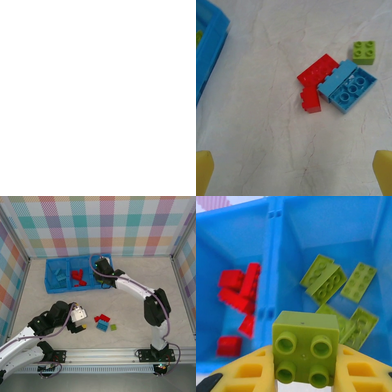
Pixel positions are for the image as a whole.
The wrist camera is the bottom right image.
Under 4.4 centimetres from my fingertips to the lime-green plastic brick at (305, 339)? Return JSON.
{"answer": true}
